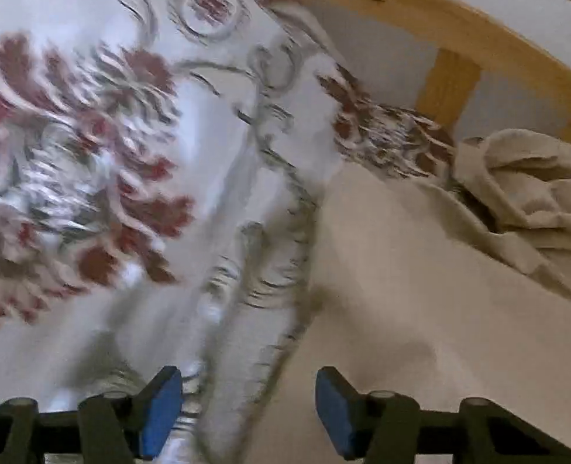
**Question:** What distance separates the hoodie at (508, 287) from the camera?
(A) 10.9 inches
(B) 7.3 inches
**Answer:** A

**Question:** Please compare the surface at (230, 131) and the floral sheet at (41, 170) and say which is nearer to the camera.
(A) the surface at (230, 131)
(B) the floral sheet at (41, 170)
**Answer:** B

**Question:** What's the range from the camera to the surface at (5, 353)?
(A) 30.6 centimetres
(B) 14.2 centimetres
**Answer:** B

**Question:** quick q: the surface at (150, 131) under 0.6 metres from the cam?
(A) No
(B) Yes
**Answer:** B

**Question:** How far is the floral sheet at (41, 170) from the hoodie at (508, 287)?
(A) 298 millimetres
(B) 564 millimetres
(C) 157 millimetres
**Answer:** A

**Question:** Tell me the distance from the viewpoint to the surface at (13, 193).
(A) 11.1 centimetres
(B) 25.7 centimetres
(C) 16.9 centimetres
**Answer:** C

